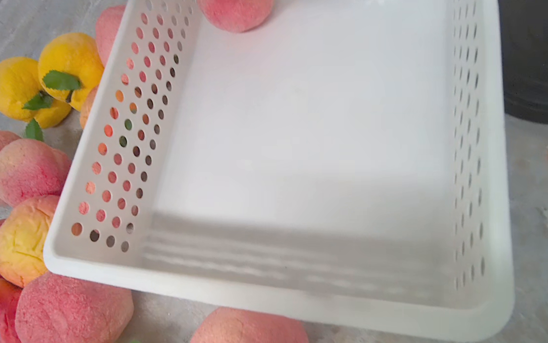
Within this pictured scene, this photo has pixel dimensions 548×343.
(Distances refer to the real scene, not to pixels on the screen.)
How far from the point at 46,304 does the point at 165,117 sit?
6.95 inches

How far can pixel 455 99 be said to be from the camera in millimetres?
227

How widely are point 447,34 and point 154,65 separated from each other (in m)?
0.24

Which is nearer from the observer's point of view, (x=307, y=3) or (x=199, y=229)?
(x=199, y=229)

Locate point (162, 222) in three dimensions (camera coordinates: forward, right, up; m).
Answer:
(0.287, -0.100, -0.044)

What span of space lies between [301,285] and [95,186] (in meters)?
0.17

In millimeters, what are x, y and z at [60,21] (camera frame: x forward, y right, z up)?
(496, -316, 203)

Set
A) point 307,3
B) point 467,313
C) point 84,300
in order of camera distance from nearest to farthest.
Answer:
point 467,313 → point 84,300 → point 307,3

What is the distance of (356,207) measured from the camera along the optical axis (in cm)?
23.8

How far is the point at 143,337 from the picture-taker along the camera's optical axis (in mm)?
251

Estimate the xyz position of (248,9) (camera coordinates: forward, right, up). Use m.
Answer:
(0.314, -0.024, 0.135)

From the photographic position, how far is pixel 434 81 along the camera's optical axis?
25.7 centimetres

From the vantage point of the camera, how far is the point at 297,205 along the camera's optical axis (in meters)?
0.25

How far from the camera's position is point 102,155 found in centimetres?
25.0

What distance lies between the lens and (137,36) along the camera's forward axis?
0.29 meters

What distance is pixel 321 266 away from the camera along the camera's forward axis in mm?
228

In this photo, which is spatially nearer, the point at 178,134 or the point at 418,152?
the point at 418,152

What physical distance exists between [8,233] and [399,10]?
0.36m

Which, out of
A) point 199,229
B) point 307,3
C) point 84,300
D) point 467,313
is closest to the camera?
point 467,313

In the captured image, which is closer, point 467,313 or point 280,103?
point 467,313

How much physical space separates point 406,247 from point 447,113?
0.312ft

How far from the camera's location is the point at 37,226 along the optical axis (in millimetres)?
252

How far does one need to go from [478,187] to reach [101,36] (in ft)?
1.08
